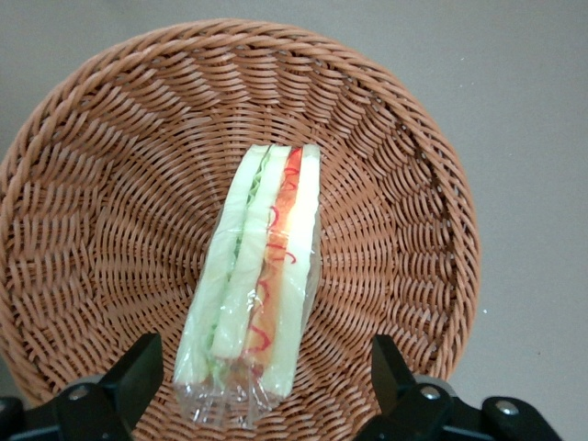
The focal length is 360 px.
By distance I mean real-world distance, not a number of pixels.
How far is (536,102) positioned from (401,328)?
19.9cm

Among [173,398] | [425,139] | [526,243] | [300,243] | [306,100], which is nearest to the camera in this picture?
[300,243]

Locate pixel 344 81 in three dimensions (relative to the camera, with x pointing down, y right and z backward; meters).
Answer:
(-0.085, 0.029, -0.209)

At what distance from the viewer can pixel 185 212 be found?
0.25m

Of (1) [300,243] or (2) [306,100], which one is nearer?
(1) [300,243]

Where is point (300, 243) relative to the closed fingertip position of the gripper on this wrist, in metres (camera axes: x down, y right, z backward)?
(-0.043, 0.014, -0.016)

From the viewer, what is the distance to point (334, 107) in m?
0.23

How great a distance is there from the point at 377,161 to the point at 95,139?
0.597 feet

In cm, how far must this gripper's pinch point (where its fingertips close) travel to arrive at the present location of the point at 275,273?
3.0

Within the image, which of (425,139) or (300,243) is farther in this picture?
(425,139)

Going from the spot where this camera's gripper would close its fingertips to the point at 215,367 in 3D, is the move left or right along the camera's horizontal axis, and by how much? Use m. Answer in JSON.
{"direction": "left", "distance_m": 0.020}

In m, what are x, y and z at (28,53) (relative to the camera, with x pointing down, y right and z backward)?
(-0.116, -0.181, -0.240)

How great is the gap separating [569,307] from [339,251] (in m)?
0.20

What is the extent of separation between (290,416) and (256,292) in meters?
0.15

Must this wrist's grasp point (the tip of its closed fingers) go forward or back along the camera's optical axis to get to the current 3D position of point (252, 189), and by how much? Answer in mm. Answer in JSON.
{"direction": "forward", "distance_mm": 35}

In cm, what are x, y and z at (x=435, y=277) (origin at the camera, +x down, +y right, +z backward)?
(3.4, 9.1, -23.3)

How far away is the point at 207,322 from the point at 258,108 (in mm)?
152

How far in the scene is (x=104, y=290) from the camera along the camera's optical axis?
0.25 metres

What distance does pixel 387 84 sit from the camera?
0.20m

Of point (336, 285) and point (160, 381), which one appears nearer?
point (160, 381)

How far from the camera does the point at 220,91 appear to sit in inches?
9.02

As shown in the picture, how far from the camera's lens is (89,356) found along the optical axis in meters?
0.24

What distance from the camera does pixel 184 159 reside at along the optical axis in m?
0.24

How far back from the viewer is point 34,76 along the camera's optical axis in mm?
242

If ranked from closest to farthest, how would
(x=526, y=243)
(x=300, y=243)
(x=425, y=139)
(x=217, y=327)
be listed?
(x=217, y=327), (x=300, y=243), (x=425, y=139), (x=526, y=243)

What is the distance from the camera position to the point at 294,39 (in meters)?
0.20

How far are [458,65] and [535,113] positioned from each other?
0.231 ft
